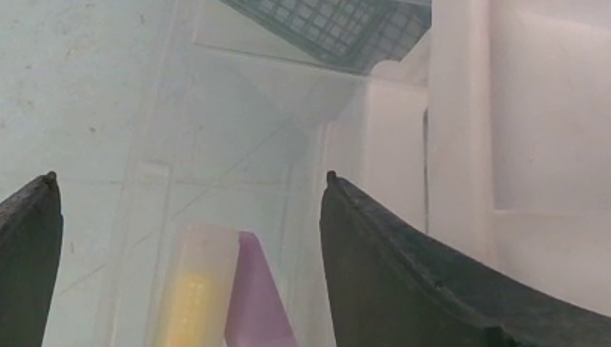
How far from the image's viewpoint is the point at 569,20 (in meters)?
0.249

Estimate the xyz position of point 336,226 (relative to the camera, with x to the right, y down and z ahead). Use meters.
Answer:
(0.006, 0.010, 0.136)

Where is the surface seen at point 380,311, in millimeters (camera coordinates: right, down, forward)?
(11, 21, 108)

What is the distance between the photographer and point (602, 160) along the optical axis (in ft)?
0.778

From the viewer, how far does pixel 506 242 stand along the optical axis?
19.2cm

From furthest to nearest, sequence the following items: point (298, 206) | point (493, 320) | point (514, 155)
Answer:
point (298, 206) > point (514, 155) > point (493, 320)

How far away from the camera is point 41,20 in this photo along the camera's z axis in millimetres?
413

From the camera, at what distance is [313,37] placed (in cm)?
27.6

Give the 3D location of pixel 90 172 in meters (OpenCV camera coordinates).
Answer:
(-0.132, 0.000, 0.390)

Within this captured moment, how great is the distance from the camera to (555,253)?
0.631 ft

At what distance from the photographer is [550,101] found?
240mm

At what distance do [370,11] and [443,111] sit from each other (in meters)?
0.061

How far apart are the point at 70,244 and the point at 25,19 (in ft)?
0.518

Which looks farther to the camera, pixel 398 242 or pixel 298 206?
pixel 298 206

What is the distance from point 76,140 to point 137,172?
4.4 cm

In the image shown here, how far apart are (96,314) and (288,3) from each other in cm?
21.4

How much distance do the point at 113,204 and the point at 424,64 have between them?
0.203 meters

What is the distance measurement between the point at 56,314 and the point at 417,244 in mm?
302

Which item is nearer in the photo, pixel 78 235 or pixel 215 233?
pixel 215 233

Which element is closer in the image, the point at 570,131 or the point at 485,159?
the point at 485,159

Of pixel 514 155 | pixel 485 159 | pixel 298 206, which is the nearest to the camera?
pixel 485 159

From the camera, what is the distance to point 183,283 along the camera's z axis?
0.223m

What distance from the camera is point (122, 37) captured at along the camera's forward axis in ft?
1.399
